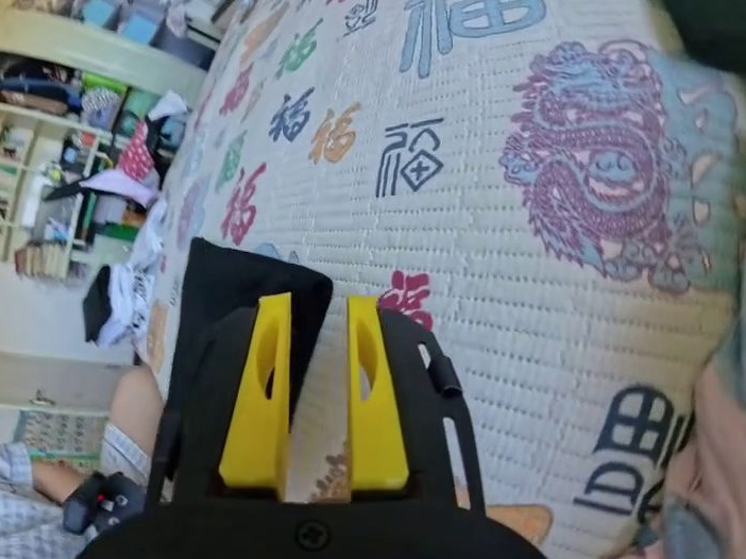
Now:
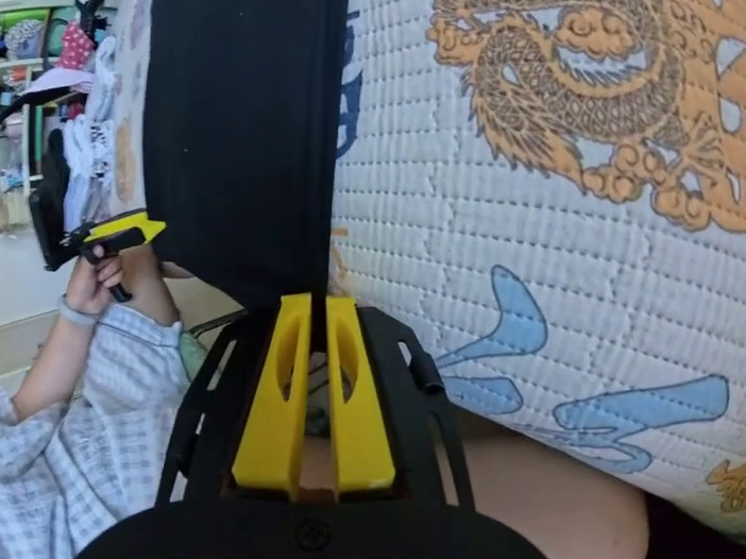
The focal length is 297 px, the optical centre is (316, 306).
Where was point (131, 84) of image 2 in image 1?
[170, 284]
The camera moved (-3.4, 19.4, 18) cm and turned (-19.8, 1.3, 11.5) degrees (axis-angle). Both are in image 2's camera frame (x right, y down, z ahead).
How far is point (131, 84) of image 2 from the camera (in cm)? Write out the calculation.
In image 1: (170, 284)
Lens distortion: too large to triangulate
Estimated depth ≈ 35.9 cm
